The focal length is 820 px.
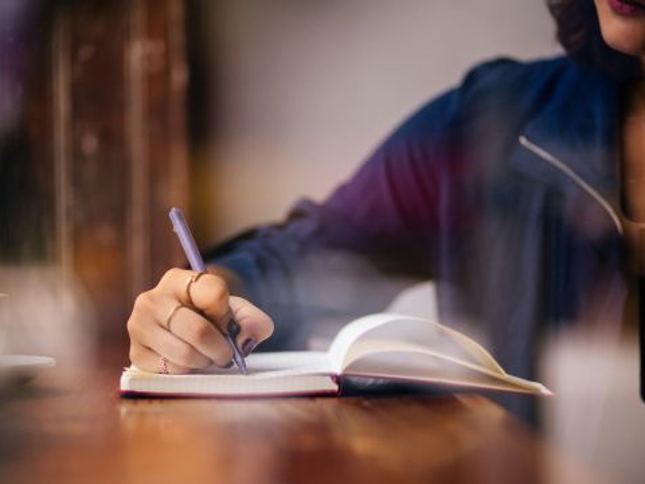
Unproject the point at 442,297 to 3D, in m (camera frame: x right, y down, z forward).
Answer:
(0.21, 0.10, 1.47)

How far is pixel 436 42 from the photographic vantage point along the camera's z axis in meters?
1.46

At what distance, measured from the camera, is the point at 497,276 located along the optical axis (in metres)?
1.43

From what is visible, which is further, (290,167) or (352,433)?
(290,167)

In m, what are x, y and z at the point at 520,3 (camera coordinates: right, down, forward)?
(0.35, -0.42, 1.47)

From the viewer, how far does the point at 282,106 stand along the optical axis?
4.69ft

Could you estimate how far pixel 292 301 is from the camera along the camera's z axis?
141 cm

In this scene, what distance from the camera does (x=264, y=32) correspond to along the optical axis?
1.44m

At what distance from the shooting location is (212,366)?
2.54 feet

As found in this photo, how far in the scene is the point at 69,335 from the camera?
127 cm

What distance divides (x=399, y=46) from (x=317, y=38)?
0.14 meters

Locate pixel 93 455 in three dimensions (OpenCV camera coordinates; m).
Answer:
(-0.14, 0.13, 0.48)

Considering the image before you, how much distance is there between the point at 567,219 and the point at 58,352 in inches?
32.9

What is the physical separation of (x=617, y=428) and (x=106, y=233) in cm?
94

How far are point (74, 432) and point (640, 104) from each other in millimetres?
1163

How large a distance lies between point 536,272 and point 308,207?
399 millimetres

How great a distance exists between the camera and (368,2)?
1.44 metres

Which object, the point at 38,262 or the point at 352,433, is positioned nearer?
the point at 352,433

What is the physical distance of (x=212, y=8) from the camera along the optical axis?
1430 millimetres

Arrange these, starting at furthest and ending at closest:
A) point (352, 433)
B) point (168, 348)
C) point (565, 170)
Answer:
point (565, 170) → point (168, 348) → point (352, 433)

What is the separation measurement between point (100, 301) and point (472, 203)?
2.19 ft

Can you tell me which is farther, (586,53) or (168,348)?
(586,53)

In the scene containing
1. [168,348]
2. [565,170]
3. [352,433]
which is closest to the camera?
[352,433]
